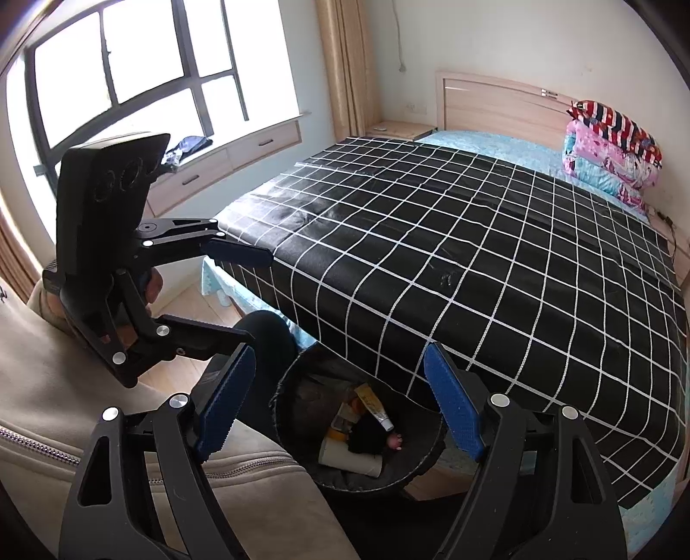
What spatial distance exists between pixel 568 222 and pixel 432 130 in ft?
5.766

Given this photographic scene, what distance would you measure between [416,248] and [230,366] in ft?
0.862

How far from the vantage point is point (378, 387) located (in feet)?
1.328

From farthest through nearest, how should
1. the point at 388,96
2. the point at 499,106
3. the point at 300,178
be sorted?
the point at 388,96 → the point at 499,106 → the point at 300,178

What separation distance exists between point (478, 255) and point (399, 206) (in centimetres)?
14.5

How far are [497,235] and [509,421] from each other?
300 mm

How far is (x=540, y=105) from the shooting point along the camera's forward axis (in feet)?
3.553

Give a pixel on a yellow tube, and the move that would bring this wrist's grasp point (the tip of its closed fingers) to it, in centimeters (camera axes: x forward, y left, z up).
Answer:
(374, 404), offset (25.4, -4.4, -15.1)

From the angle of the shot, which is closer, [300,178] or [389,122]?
[300,178]

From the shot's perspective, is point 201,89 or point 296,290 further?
point 201,89

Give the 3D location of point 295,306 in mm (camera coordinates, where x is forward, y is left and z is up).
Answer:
(343, 64, -29)

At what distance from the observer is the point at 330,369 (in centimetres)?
39.8

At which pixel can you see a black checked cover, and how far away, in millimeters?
[496,259], 273 millimeters

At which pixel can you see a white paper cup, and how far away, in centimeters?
(352, 458), 32.8 centimeters

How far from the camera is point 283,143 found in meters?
1.498

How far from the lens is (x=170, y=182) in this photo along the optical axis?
3.546 feet

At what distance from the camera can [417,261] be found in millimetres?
291

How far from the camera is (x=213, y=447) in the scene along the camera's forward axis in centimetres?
6.5

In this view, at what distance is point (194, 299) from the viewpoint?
1.346 m

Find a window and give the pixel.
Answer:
(151, 64)

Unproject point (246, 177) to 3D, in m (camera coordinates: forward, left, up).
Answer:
(1.411, 0.576, 0.627)
